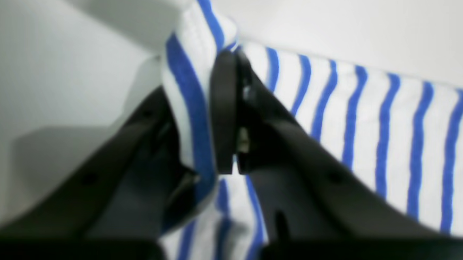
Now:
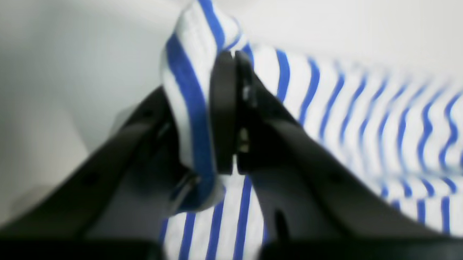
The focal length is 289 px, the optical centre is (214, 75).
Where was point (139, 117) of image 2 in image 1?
on the gripper
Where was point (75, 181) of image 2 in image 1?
on the gripper
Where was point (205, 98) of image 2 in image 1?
moved
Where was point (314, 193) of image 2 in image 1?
on the gripper
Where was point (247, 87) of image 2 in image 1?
on the gripper
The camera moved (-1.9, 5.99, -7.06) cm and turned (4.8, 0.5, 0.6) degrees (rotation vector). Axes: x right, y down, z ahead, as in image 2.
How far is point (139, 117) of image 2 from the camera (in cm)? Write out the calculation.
Match in image 1: it moves with the camera, so can't triangulate
Estimated depth: about 8.8 cm
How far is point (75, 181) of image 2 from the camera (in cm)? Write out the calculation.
Match in image 1: it moves with the camera, so can't triangulate
Estimated depth: about 6.2 cm
